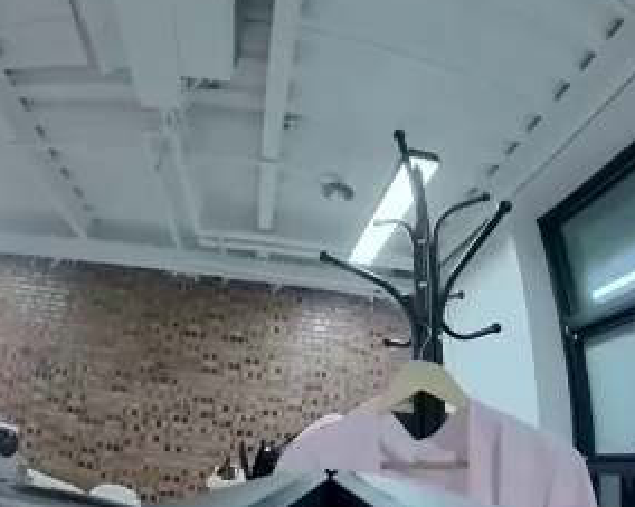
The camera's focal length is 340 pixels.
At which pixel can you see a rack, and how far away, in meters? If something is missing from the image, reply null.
(425,257), 0.61 m
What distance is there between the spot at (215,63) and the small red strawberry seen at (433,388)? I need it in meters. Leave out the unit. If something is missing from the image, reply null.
null
